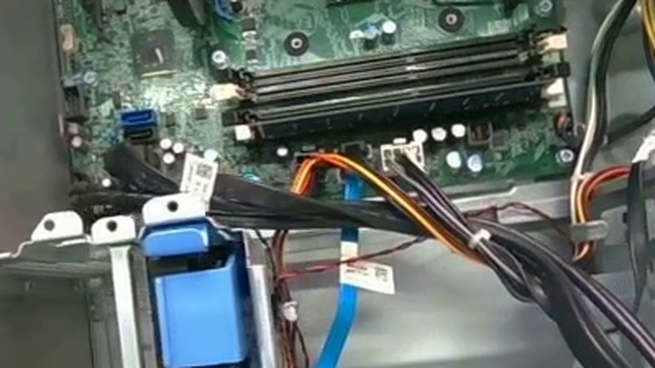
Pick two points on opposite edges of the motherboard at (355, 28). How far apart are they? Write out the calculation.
True size ≈ 24.6 cm
Opposite edges: (58, 32), (559, 26)
Size in pixels = √((559 − 58)² + (32 − 26)²) = 501 px
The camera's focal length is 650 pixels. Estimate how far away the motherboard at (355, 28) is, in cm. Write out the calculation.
Distance from the camera = focal length × true size / size in pixels = 650 × 24.6 / 501 = 31.9 cm
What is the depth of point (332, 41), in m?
0.320
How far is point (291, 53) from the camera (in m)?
0.321
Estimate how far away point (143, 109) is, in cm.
32.8
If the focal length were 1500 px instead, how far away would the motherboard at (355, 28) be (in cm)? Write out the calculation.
Distance from the camera = focal length × true size / size in pixels = 1500 × 24.6 / 501 = 73.7 cm
